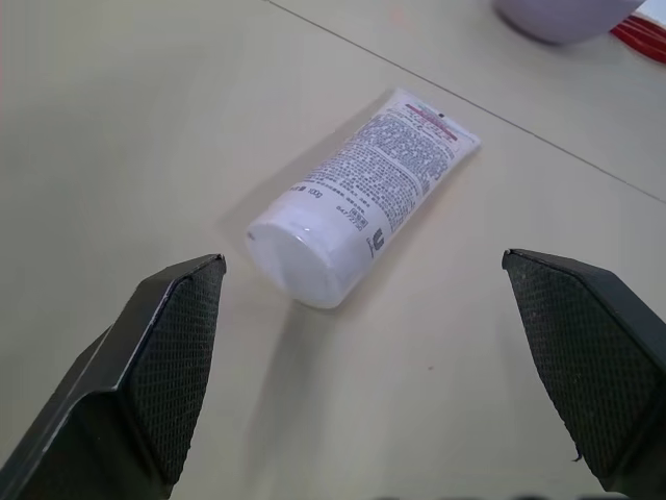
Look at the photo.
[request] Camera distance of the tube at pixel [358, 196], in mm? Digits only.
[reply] 147
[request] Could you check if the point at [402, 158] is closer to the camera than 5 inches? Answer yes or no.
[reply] No
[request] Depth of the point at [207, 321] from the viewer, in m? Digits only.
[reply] 0.088
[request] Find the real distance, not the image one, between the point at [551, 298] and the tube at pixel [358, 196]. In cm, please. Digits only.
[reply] 7.9
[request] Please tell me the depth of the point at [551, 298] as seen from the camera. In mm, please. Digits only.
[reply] 81
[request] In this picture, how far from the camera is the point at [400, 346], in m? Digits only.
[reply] 0.153
